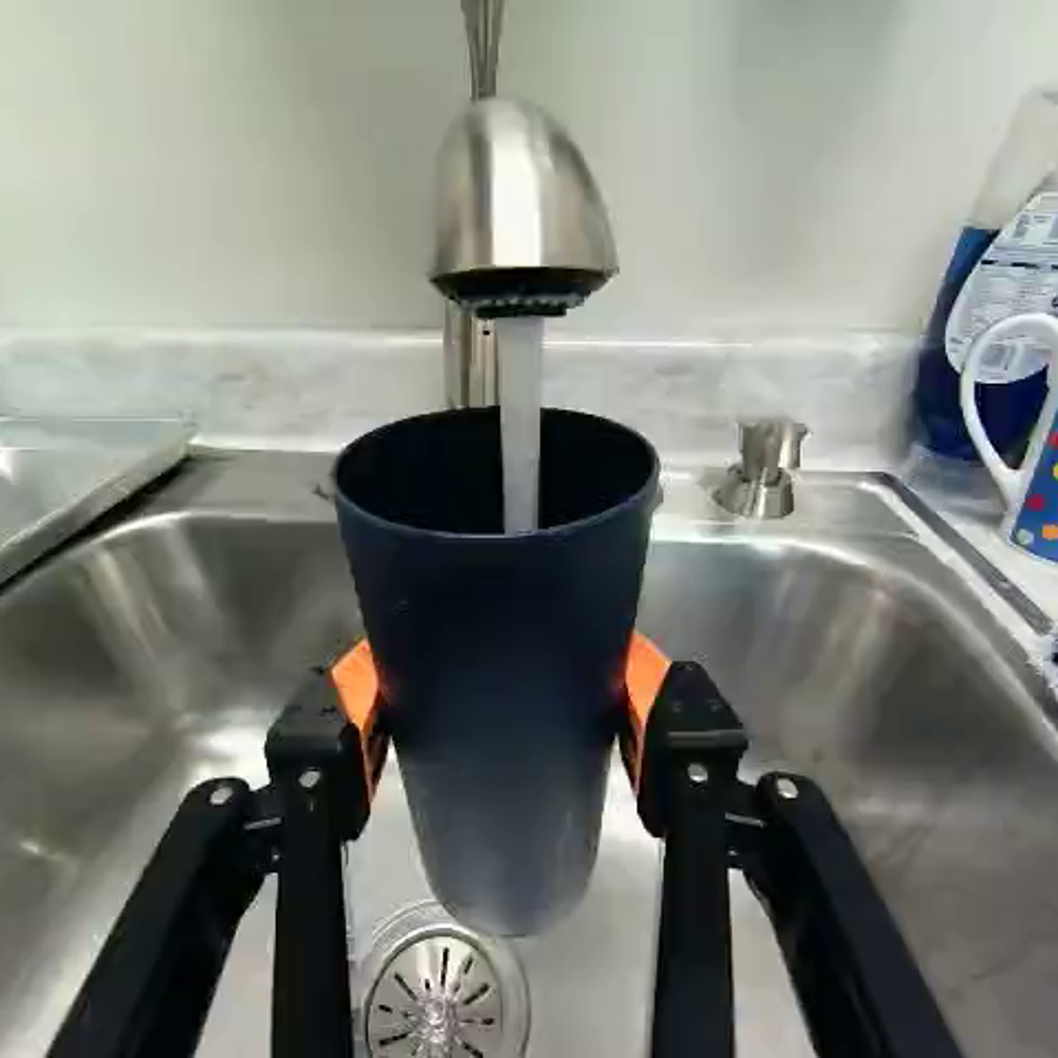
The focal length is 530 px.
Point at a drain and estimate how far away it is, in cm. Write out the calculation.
Location: (439, 1006)
Endpoints: (364, 978), (525, 978)
Size in the image = 525 - 364 = 161 px
Physical size ≈ 10.2 cm
Depth = focal length × physical size / size in the image = 530 × 10.2 / 161 = 33.6 cm
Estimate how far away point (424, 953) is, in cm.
34.4
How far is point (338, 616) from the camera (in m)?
0.41
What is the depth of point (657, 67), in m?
0.34
